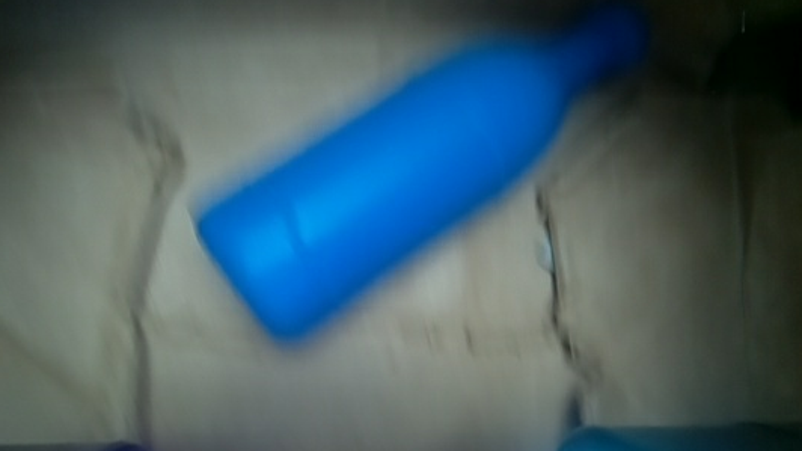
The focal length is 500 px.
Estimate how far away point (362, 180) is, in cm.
9.6
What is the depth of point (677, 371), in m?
0.132
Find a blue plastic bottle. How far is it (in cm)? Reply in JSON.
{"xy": [308, 234], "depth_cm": 9.4}
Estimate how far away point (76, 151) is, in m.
0.113
